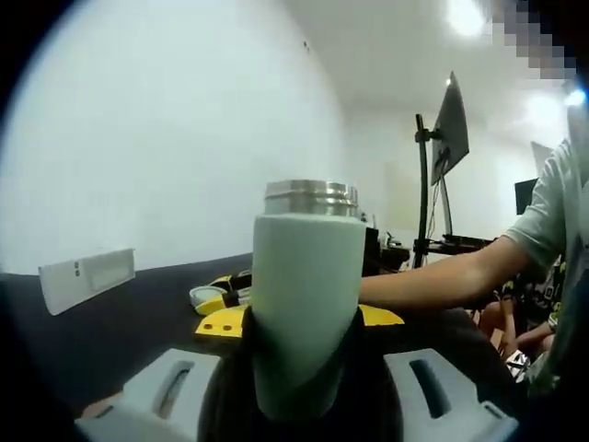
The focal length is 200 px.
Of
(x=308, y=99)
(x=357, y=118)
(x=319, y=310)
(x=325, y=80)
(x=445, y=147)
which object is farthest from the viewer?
(x=357, y=118)

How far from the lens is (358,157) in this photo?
226.8 cm

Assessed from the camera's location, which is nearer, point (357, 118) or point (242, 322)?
point (242, 322)

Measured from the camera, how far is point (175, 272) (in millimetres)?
391

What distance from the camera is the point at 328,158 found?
1616 mm

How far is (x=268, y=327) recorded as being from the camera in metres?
0.08

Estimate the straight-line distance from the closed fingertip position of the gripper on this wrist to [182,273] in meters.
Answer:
0.39

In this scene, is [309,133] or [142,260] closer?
[142,260]

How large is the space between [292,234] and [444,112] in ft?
3.09

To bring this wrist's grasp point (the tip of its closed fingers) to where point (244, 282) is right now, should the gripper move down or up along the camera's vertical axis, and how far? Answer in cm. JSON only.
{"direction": "down", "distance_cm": 5.0}

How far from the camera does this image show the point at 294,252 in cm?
7.8

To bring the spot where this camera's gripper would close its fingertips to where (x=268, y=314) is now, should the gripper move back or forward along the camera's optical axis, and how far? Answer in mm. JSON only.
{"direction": "back", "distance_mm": 41}

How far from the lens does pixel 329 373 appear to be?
8.3 centimetres

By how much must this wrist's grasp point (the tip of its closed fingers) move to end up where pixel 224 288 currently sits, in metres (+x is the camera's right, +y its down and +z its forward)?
(-0.120, 0.061, 0.169)

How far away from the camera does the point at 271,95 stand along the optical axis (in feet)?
2.65

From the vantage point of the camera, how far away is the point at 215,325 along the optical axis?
7.8 centimetres

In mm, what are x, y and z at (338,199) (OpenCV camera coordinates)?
(18, -10, 84)

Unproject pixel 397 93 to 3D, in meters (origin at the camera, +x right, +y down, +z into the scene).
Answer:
(1.164, -1.504, 1.700)

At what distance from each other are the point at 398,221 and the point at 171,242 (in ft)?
7.34

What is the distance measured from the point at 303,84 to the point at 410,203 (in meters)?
1.74

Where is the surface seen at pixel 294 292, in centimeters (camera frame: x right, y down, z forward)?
(-0.1, 3.0, 7.9)

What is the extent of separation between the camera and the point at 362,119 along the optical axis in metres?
2.20

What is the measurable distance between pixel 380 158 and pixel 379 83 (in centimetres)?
93.8

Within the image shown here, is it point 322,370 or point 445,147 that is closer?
point 322,370

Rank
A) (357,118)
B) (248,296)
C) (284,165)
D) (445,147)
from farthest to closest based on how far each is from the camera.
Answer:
(357,118), (284,165), (445,147), (248,296)

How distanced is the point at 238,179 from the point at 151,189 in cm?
34.6

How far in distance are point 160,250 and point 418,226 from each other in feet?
7.73
